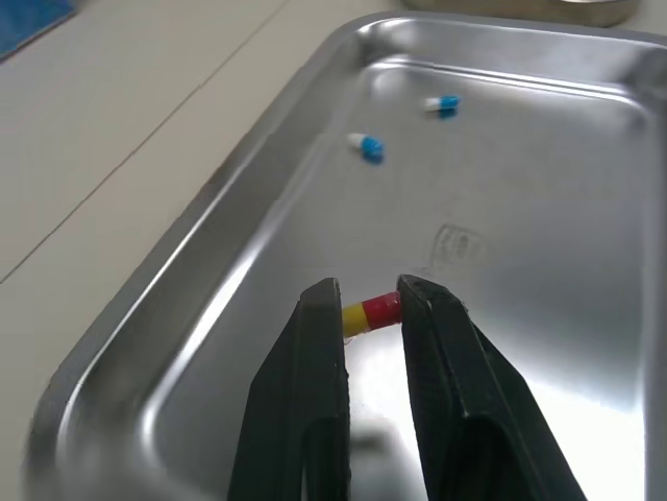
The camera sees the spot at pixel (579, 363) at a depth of 14.4cm.
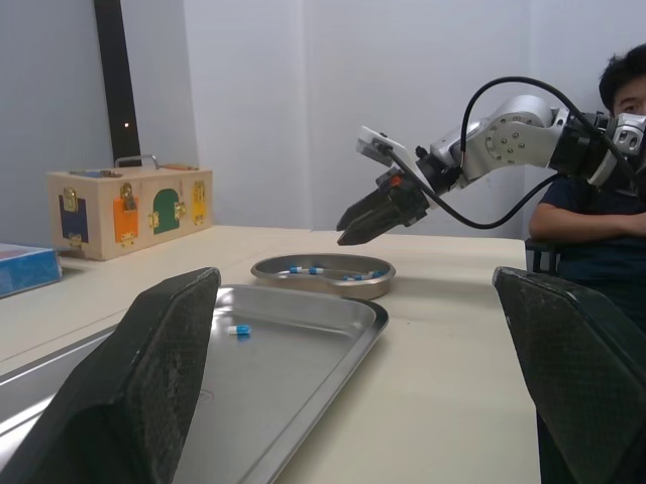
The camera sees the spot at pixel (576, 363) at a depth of 7.0cm.
